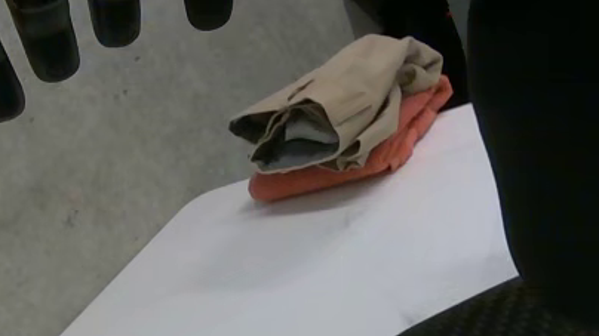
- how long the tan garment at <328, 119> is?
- approx. 24.4 centimetres
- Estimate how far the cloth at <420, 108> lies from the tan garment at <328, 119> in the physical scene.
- approx. 15.3 centimetres
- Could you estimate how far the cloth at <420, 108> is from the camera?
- approx. 66.5 centimetres
